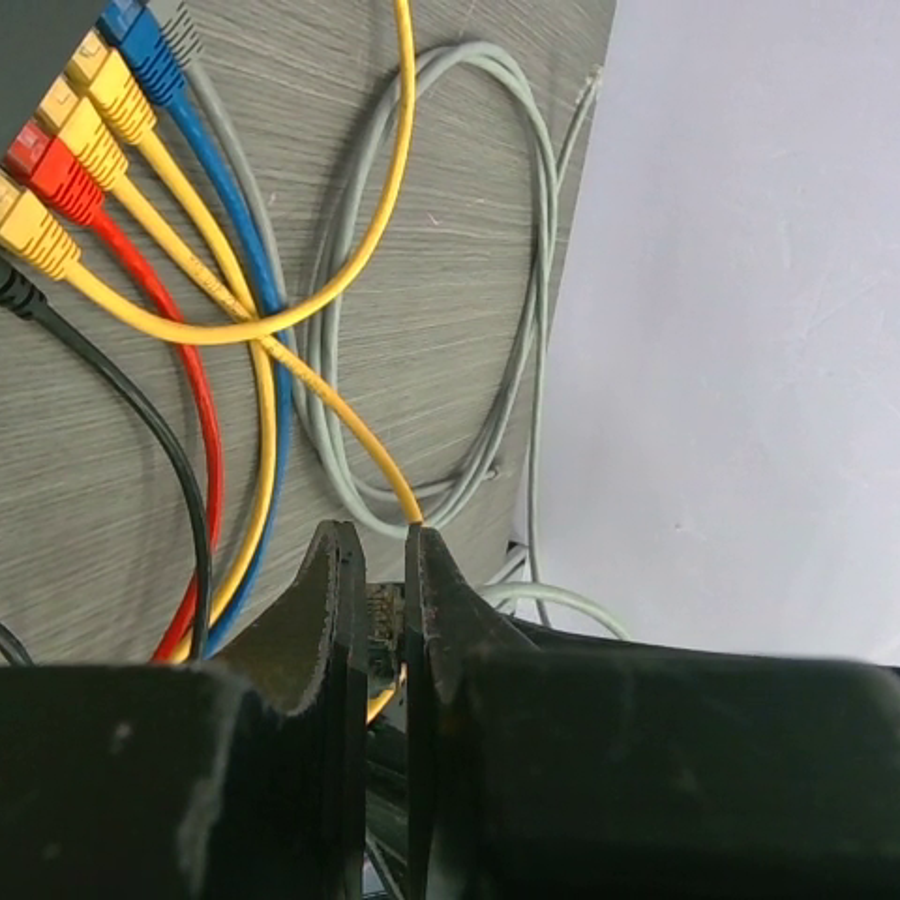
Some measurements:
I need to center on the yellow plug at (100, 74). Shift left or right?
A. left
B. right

A. left

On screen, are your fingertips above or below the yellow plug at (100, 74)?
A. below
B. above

A. below

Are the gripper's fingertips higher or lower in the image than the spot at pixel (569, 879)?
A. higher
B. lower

A. higher

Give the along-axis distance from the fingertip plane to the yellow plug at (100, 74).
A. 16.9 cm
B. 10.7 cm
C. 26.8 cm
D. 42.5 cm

B. 10.7 cm

